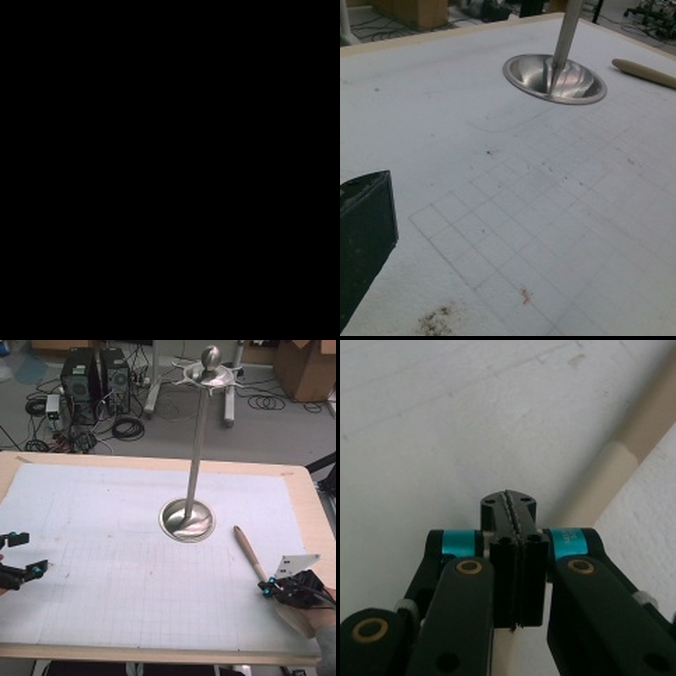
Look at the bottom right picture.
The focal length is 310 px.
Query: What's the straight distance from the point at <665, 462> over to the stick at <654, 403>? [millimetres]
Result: 30 millimetres
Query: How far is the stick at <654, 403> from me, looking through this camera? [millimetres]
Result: 150 millimetres
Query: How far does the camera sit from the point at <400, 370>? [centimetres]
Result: 13.0 centimetres
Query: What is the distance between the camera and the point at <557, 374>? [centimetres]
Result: 14.5 centimetres
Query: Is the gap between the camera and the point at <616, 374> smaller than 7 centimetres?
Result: no
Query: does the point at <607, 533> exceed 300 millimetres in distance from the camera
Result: no
